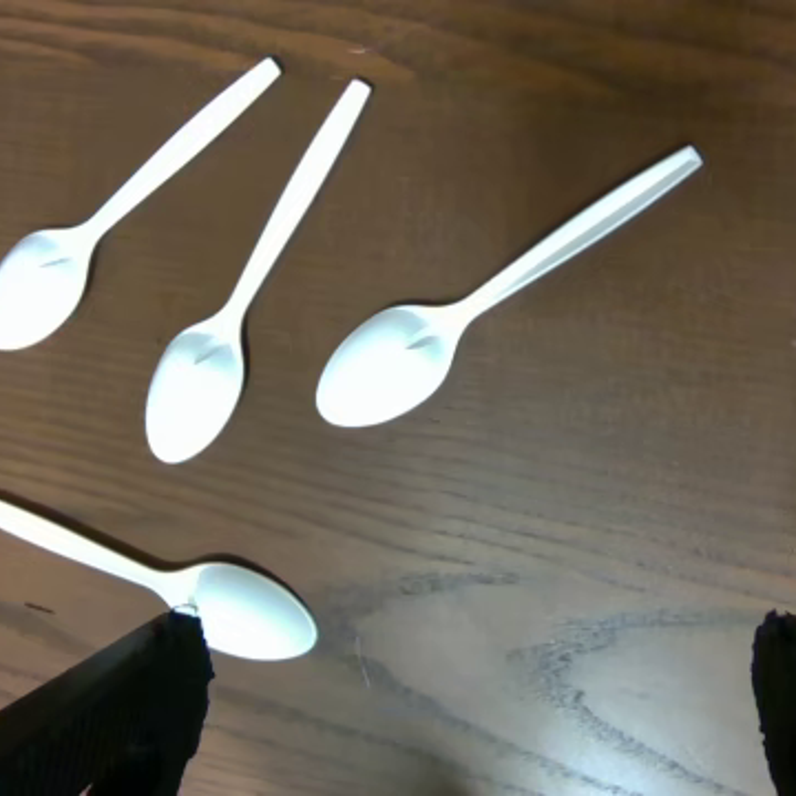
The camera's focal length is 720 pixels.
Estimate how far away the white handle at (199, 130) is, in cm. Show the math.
Real size ≈ 10.1 cm
Edges: (89, 230), (275, 63)
Apparent size = √((275 − 89)² + (230 − 63)²) = 250 px
Distance = focal length × real size / apparent size = 720 × 10.1 / 250 = 29.1 cm
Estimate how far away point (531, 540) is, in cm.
27.4
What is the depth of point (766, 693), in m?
0.092
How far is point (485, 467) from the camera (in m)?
0.275
